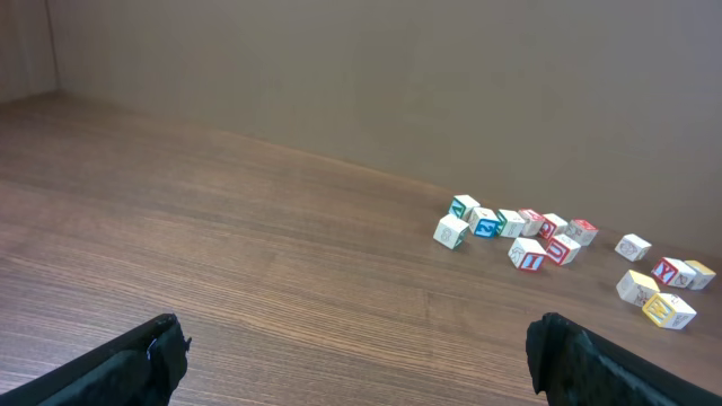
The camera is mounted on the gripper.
Is the gripper currently to the right of the base cube at (452, 227), so that it must move left? no
how much further does the gripper need to advance to be level with the base cube at (452, 227)
A rough figure will do. Tell me briefly. About 33 cm.
